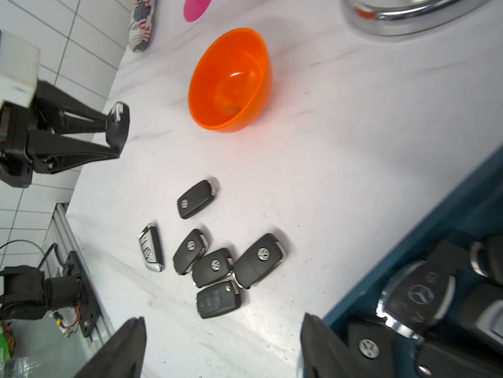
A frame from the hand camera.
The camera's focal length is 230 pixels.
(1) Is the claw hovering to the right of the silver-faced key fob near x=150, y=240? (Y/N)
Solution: Y.
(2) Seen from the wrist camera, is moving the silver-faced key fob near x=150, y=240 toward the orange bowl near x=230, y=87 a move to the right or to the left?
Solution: Right.
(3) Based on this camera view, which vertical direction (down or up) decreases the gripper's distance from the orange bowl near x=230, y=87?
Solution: Up.
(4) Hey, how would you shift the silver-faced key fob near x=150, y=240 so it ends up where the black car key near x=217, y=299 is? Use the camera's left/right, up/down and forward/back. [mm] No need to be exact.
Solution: Right 113mm, down 51mm and back 100mm.
